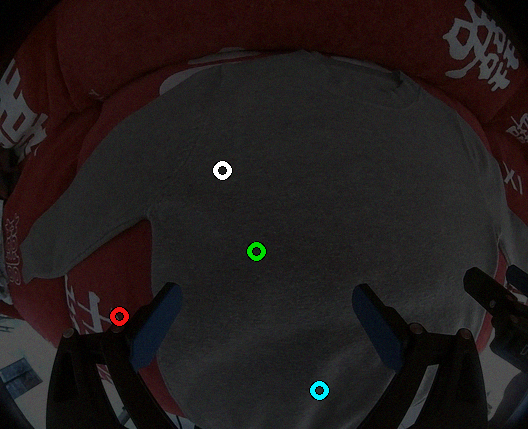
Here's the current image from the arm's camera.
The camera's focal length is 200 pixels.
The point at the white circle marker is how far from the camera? Roughly 6.1 inches
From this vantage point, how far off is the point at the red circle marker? Roughly 6.7 inches
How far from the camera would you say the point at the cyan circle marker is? Roughly 4.5 inches
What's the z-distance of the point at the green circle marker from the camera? Roughly 5.8 inches
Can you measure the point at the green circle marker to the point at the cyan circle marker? Roughly 4.8 inches
